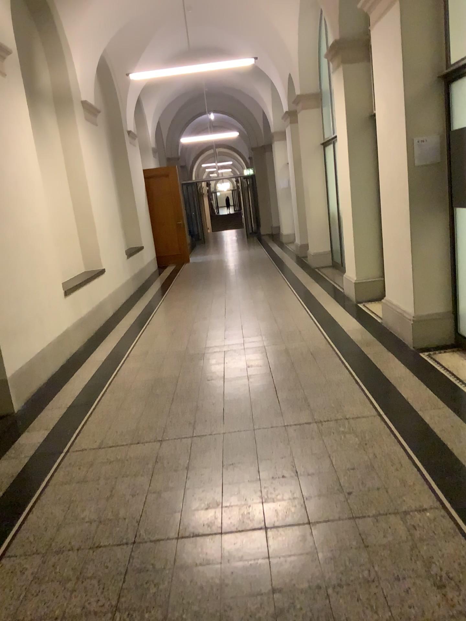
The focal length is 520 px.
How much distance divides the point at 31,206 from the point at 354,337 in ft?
10.8

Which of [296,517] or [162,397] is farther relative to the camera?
[162,397]

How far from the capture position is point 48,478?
118 inches

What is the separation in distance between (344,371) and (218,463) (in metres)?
1.60

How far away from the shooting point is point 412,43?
13.1ft

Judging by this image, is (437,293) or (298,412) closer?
(298,412)

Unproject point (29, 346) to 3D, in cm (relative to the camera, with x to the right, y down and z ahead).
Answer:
(-179, 33, 452)

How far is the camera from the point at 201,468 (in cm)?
292

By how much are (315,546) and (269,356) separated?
2.64 metres

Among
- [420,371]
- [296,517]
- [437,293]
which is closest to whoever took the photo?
[296,517]

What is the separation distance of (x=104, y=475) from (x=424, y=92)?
3668 millimetres

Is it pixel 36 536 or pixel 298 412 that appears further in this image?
pixel 298 412

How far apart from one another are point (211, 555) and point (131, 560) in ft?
1.14

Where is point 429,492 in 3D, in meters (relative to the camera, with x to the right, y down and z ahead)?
(0.93, 0.87, 2.45)

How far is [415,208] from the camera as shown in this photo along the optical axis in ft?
14.0

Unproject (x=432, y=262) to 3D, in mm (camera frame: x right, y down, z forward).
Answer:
(1680, -396, 4387)

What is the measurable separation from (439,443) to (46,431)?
259 centimetres

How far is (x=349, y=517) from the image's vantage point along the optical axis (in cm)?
234

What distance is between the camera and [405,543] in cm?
213

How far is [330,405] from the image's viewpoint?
3.56 m

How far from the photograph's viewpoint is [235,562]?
84.2 inches

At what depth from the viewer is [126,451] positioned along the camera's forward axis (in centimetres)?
323

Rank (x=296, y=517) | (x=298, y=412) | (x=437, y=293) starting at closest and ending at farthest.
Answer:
(x=296, y=517) < (x=298, y=412) < (x=437, y=293)
